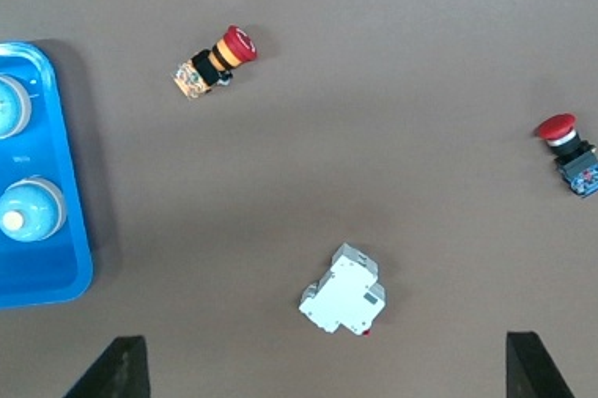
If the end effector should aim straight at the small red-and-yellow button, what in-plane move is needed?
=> Left: 12.6 cm / up: 7.1 cm.
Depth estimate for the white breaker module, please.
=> 59.9 cm.
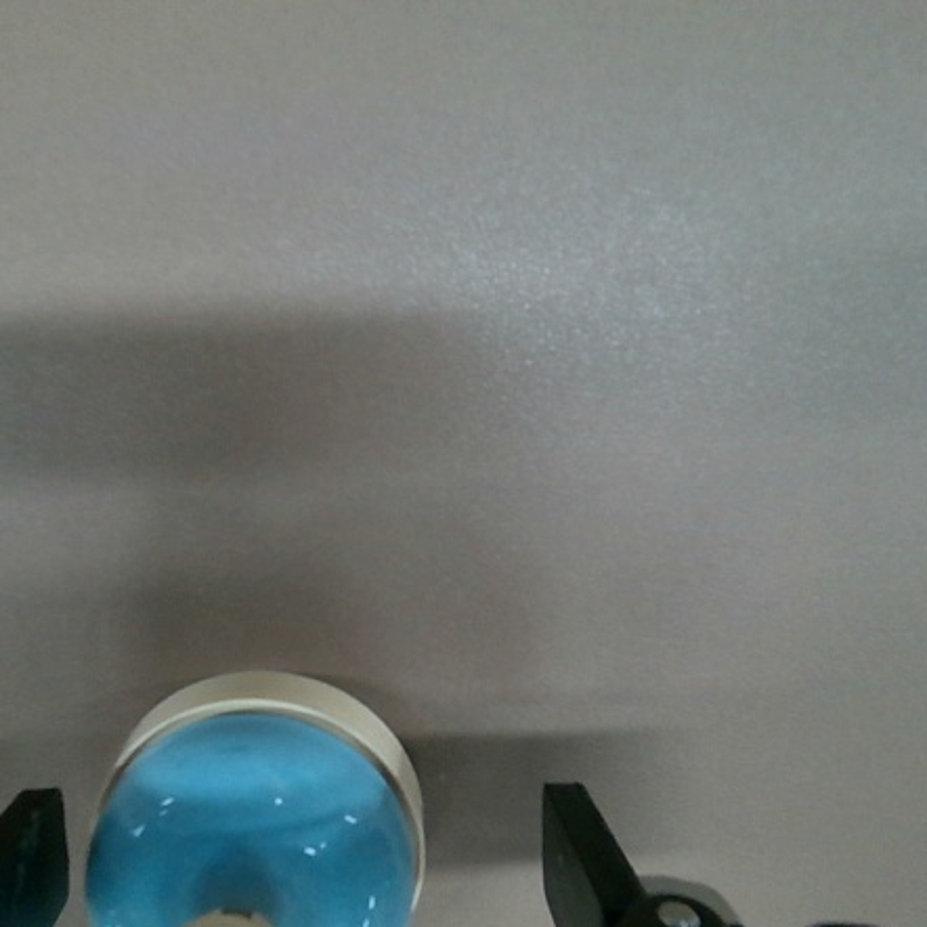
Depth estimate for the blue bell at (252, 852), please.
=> 12.7 cm.
